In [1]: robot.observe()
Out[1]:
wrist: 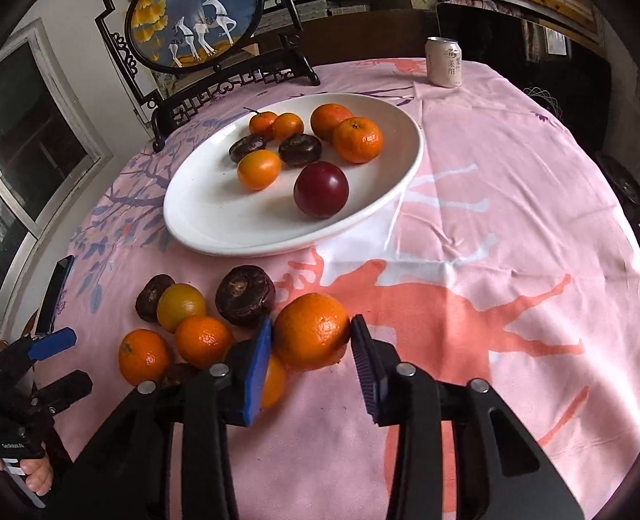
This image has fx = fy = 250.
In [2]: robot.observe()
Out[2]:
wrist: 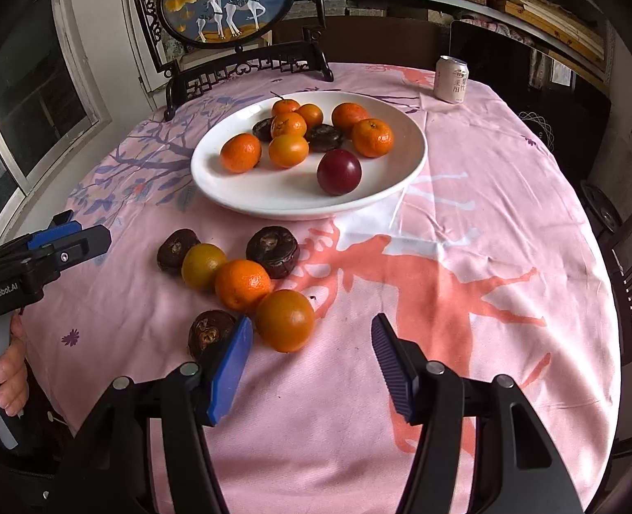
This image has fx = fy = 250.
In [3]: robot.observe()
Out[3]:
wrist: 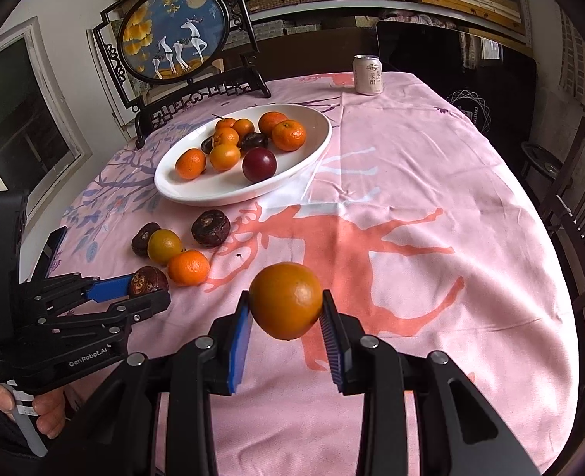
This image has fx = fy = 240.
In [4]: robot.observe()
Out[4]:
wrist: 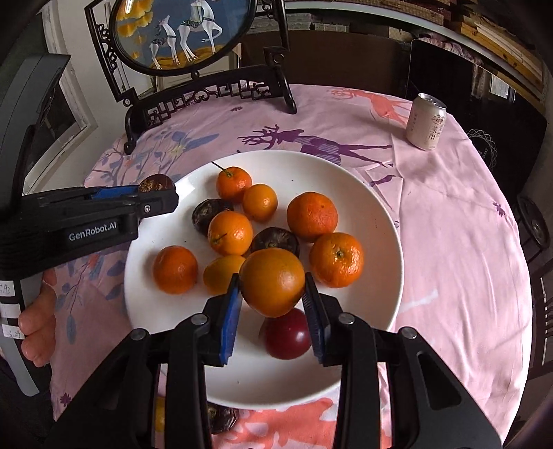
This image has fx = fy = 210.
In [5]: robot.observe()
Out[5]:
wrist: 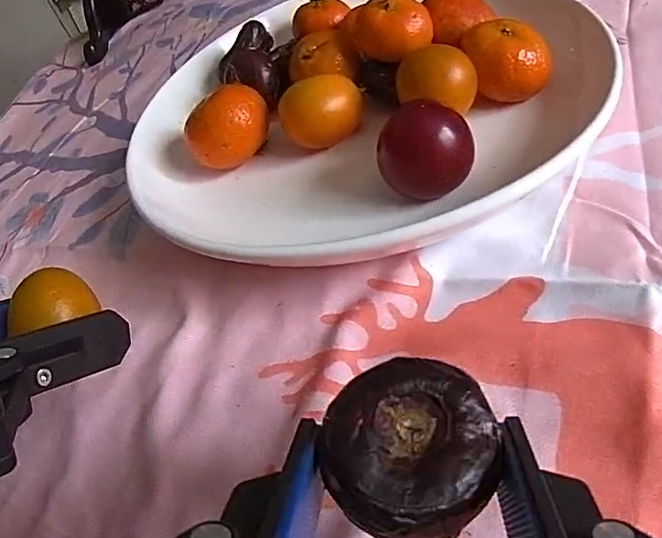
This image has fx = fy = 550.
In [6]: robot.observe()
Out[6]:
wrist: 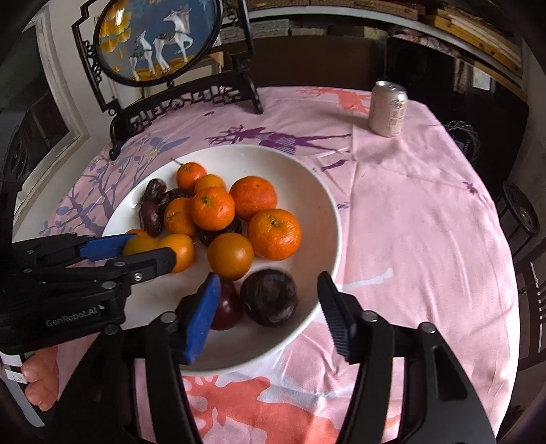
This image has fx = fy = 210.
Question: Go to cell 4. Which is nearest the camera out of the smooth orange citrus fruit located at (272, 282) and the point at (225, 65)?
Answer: Pretty sure it's the smooth orange citrus fruit located at (272, 282).

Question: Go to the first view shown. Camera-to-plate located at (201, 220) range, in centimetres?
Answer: I'd estimate 21 centimetres.

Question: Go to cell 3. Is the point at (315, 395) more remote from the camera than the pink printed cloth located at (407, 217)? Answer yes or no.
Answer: No.

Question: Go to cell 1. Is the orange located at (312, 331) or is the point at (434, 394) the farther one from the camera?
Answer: The more distant is the orange located at (312, 331).

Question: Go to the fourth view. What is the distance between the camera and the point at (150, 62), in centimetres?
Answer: Estimated at 28 centimetres.

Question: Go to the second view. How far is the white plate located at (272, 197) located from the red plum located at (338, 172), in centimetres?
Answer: approx 7 centimetres

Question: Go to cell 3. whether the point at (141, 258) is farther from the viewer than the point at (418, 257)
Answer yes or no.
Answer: Yes.

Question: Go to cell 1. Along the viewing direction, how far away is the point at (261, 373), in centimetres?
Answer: Its depth is about 9 centimetres.

